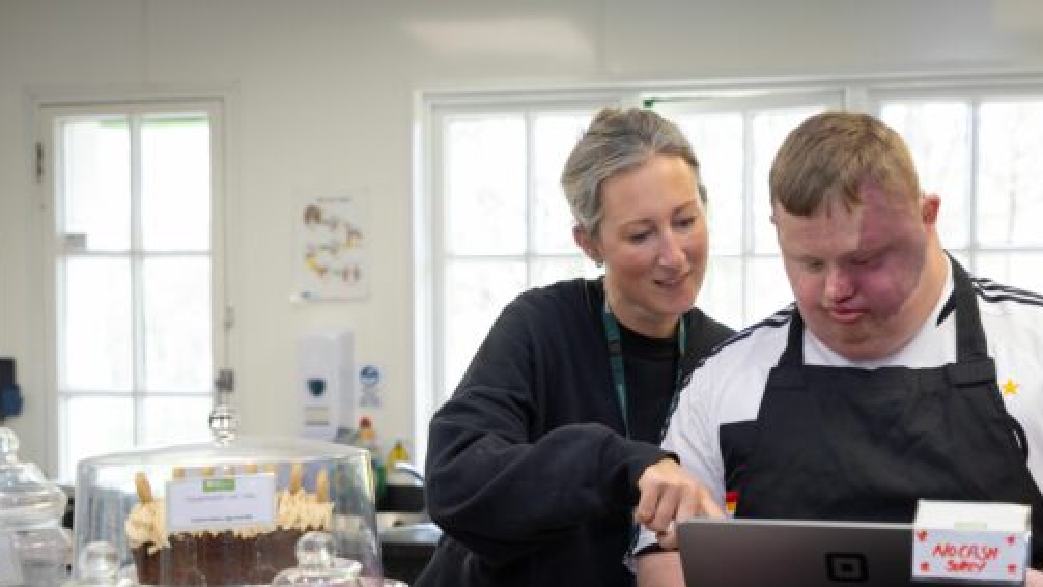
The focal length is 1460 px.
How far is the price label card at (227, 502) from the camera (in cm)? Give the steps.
Edges: (165, 504), (276, 499)
Actual span: about 14.3 cm
Apparent span = sqrt((276 - 165)^2 + (504 - 499)^2) = 111 px
Distance = focal length * actual span / apparent span = 1460 * 14.3 / 111 = 188.1 cm
